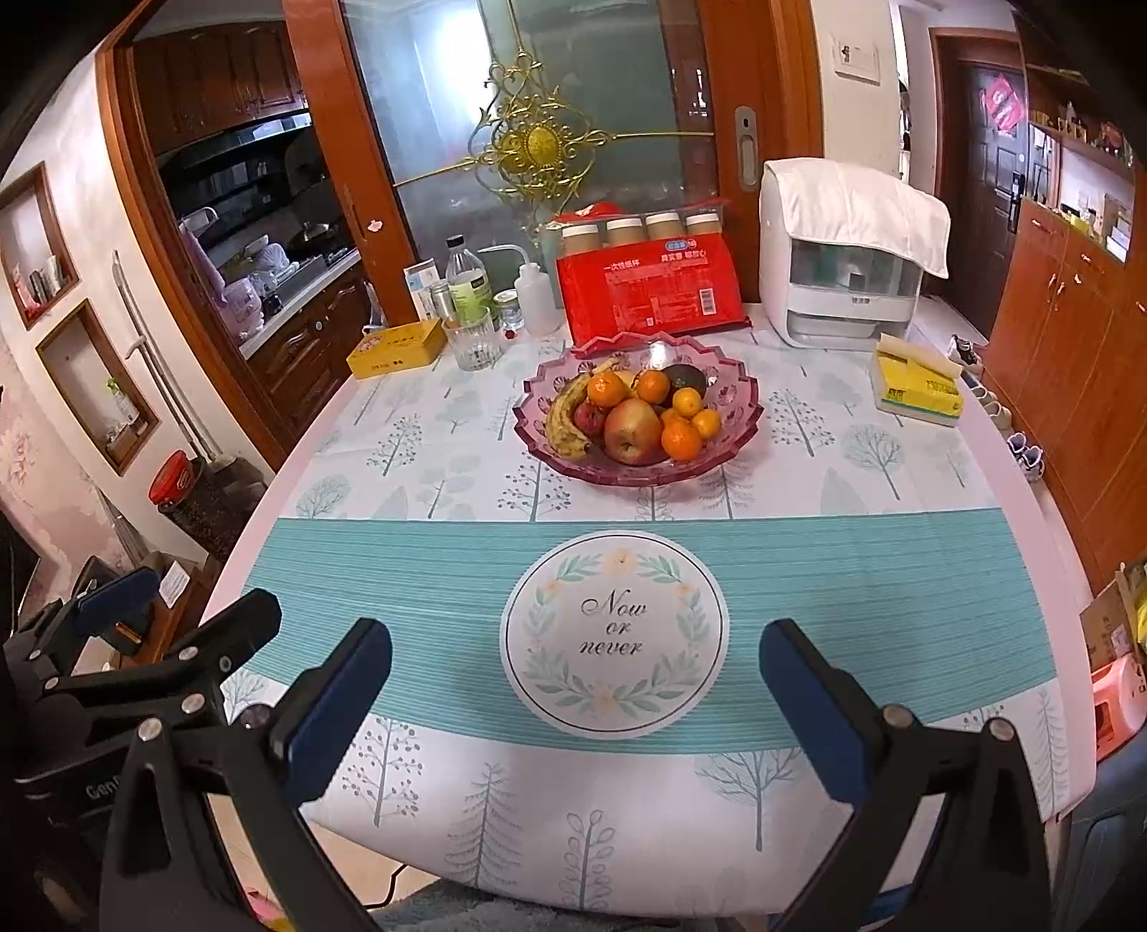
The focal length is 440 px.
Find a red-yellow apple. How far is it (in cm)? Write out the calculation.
Pixel: (631, 431)
Edges: (630, 397), (635, 466)
Apparent size = sqrt((635 - 630)^2 + (466 - 397)^2) = 69 px
Physical size ≈ 7.4 cm
Depth = focal length * physical size / apparent size = 440 * 7.4 / 69 = 47.2 cm
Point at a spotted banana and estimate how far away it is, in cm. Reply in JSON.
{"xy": [563, 424], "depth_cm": 45.8}
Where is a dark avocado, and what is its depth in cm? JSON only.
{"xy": [682, 375], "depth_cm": 48.7}
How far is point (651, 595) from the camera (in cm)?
38.7
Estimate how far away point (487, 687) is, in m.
0.352
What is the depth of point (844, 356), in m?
0.579
